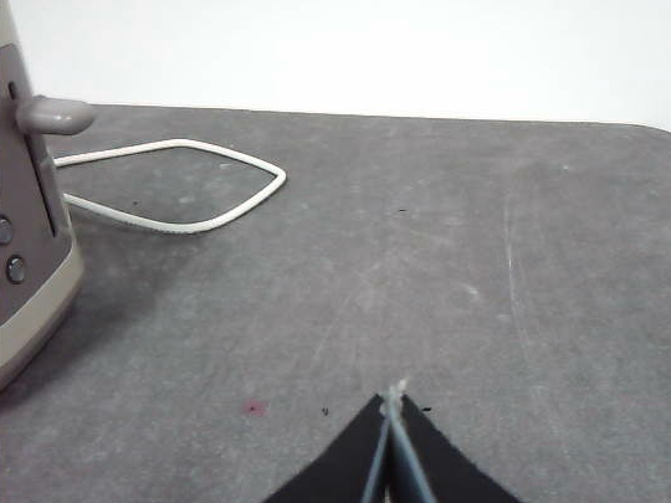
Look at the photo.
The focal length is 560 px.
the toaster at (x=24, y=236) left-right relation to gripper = left
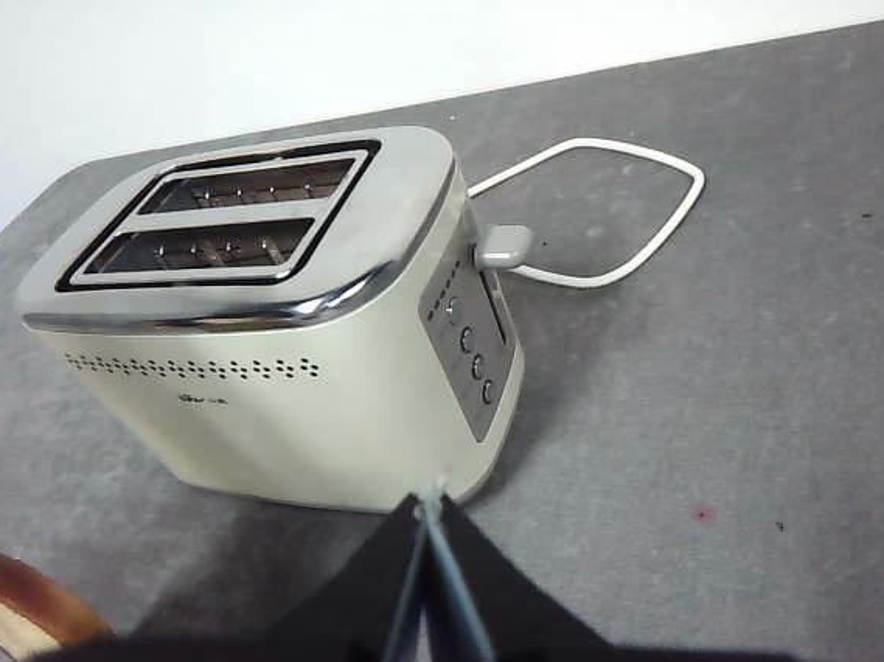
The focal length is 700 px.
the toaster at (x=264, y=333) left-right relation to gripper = left
